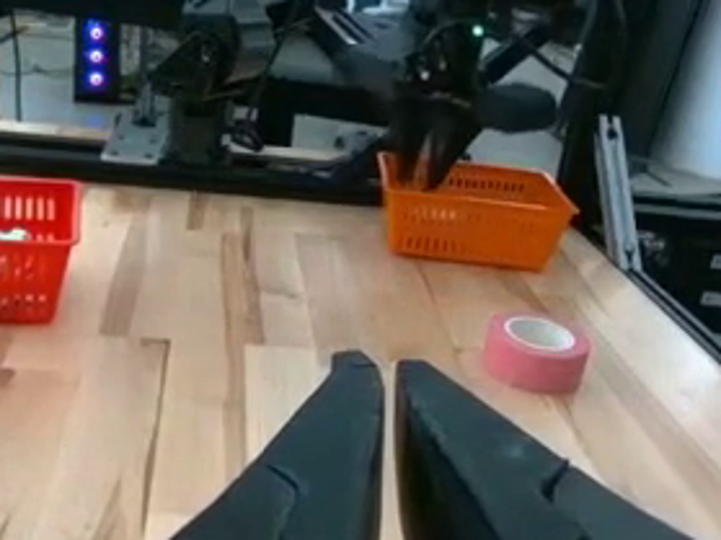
The straight-line distance between the surface at (3, 321) and the surface at (523, 528) is 49 cm.
The straight-line distance between the surface at (417, 383) and the surface at (665, 510) is 38 cm.
The straight-line distance between the surface at (313, 184) and the surface at (65, 319) is 32 cm.
The distance between the lens and the surface at (65, 319) is 52 cm.
In the depth comparison of the surface at (665, 510) and the surface at (267, 293), the closer one is the surface at (665, 510).
Along the camera's viewing axis, the surface at (523, 528) is 7 cm out.
In the depth comparison of the surface at (313, 184) and the surface at (3, 321), the closer one is the surface at (3, 321).
